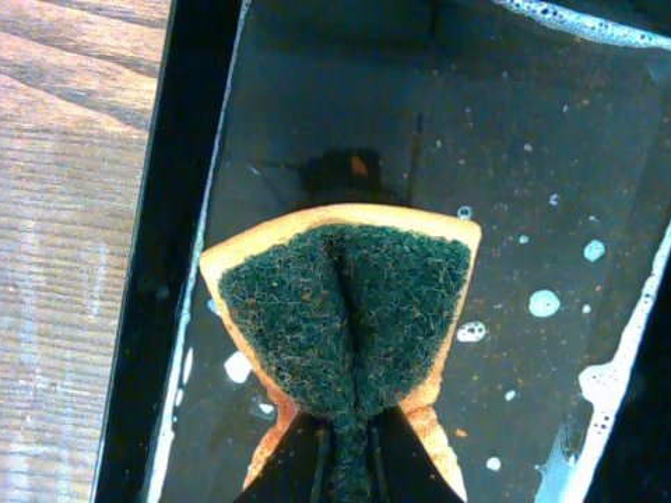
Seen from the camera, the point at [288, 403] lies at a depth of 3.3 inches.
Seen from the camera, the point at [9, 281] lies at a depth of 6.8 inches.
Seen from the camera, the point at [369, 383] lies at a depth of 3.3 inches.
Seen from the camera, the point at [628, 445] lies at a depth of 6.6 inches.
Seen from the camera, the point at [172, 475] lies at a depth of 7.2 inches.
